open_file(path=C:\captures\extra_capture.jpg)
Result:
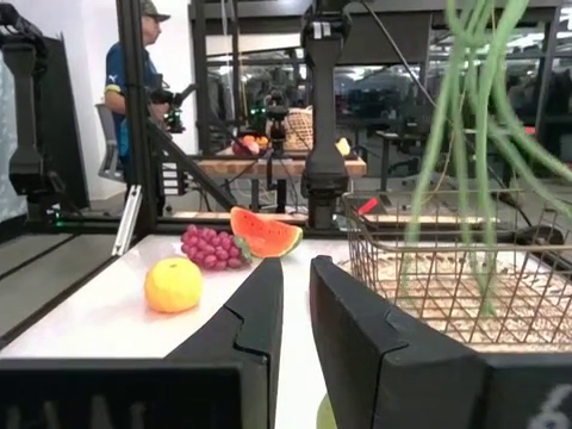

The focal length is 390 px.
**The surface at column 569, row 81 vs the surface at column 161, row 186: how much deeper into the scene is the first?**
3.39 m.

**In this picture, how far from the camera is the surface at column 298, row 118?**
2.21 m.

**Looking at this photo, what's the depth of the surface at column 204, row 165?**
1.88 m.

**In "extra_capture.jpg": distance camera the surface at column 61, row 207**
0.83 m.

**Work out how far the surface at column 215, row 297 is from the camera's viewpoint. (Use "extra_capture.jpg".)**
0.53 m.

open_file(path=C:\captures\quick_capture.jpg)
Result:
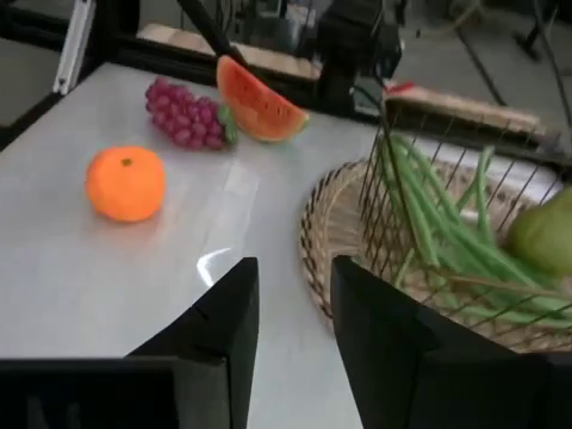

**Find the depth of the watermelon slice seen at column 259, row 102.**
0.48 m.

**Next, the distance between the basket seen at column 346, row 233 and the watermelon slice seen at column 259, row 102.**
0.20 m.

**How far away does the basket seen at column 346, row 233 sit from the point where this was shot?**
0.42 m.

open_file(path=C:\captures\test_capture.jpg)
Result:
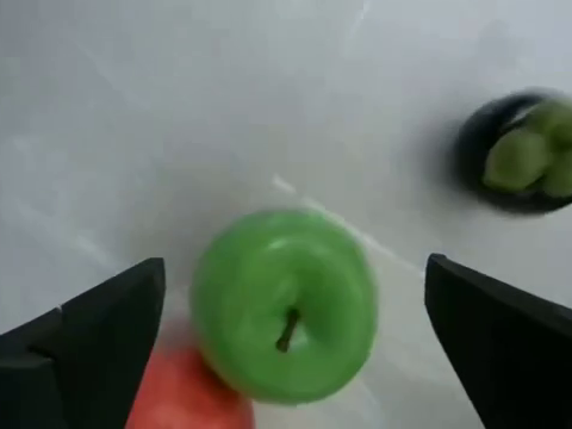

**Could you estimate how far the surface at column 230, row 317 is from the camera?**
0.14 m.

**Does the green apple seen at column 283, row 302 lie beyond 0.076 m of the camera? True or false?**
True.

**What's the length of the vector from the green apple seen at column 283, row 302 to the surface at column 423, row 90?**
0.15 m.

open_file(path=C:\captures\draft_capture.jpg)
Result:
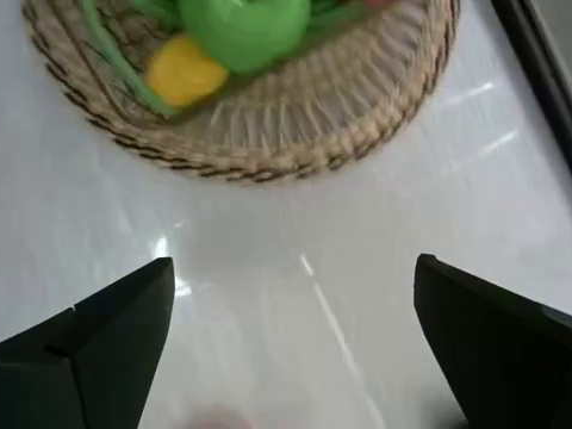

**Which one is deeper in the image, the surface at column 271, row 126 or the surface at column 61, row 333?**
The surface at column 271, row 126.

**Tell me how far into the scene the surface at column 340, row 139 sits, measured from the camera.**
0.32 m.

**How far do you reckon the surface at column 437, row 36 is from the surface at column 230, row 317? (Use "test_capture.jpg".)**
0.19 m.

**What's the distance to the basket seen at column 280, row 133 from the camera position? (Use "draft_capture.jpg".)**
0.32 m.

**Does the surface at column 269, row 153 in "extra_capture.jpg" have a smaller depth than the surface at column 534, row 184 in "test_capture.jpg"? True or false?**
False.

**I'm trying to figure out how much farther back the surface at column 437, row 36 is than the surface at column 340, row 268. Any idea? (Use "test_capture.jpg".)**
0.08 m.

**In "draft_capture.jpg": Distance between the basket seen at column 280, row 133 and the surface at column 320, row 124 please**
0.03 m.

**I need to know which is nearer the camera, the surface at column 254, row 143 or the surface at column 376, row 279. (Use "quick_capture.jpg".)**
The surface at column 376, row 279.

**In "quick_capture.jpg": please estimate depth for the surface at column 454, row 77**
3.06 m.

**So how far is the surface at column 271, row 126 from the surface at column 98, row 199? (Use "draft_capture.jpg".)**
0.15 m.

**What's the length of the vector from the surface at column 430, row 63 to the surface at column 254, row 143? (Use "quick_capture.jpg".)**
3.13 m.

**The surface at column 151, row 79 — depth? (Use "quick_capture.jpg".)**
0.57 m.

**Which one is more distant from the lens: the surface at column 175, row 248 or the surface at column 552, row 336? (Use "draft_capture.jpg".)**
The surface at column 175, row 248.

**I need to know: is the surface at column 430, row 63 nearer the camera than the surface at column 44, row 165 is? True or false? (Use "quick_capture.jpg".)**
False.

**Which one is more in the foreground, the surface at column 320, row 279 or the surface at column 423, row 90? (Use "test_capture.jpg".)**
The surface at column 320, row 279.

